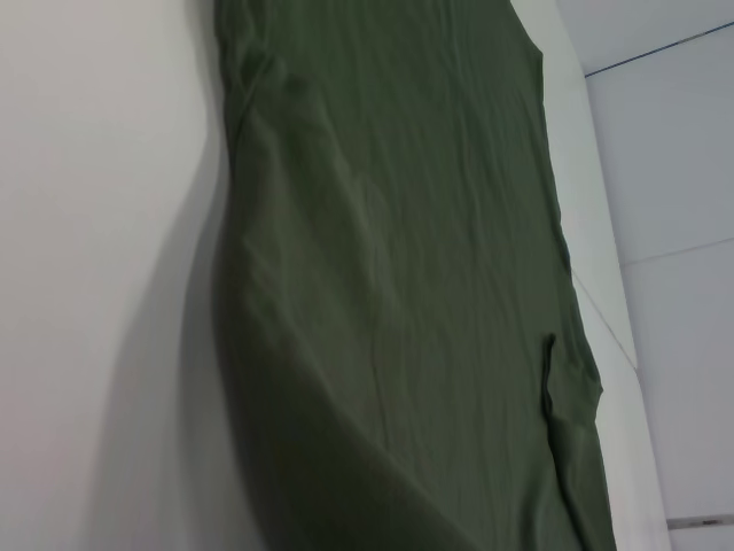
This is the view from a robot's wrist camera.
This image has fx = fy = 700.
Prompt: Ranking the spot at (345, 467) and the spot at (505, 241) by distance from the camera, which comes out farther?
Response: The spot at (505, 241).

Prompt: Which is nearer to the camera, would you say: the spot at (651, 216) or the spot at (468, 475)?
Response: The spot at (468, 475).

Prompt: What distance is the spot at (631, 72) from the camera at?
Response: 1.245 metres.

Prompt: The spot at (518, 405) — depth?
Response: 0.451 metres.

Prompt: Estimate the real-world distance between the spot at (651, 216) and the spot at (631, 72).
Response: 0.294 metres.

Prompt: If I'm looking through this camera, how far away is the spot at (545, 410)?
Response: 0.498 metres.

Prompt: Please give distance of the spot at (505, 241) from the spot at (518, 405).
Response: 0.128 metres.

